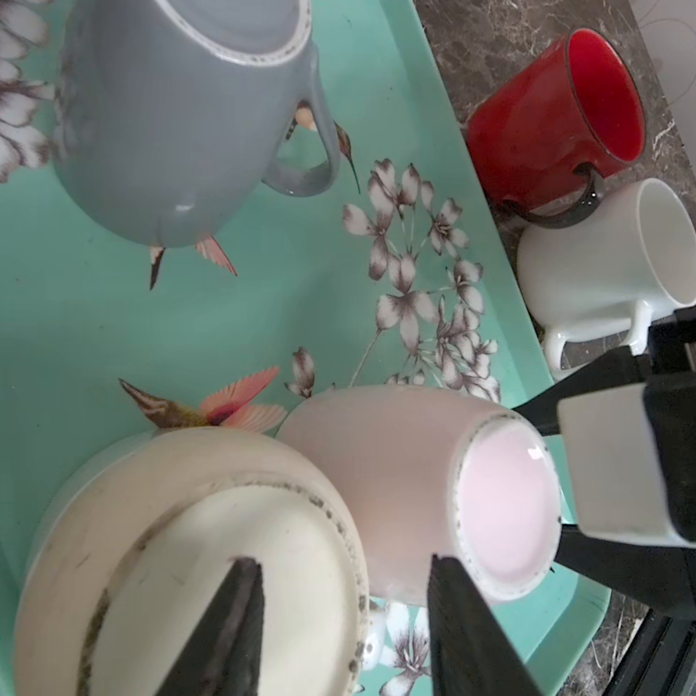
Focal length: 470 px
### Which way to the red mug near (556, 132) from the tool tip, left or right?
right

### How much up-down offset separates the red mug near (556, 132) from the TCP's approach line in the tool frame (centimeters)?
5.1 centimetres up

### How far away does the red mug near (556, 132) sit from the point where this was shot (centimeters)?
28.6 centimetres

